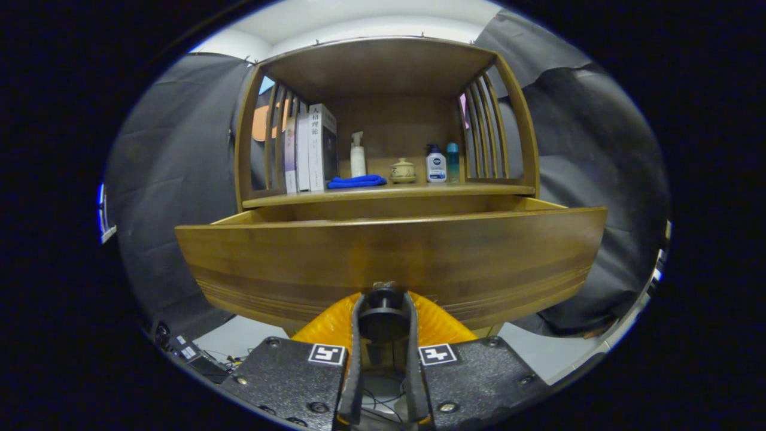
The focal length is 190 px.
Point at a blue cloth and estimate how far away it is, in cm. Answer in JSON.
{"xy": [368, 180], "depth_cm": 47.1}
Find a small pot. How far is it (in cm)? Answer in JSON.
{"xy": [403, 169], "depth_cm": 52.7}
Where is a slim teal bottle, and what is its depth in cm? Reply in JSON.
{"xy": [453, 157], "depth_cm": 55.0}
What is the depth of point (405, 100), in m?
0.541
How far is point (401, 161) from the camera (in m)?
0.555
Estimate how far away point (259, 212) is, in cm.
30.1
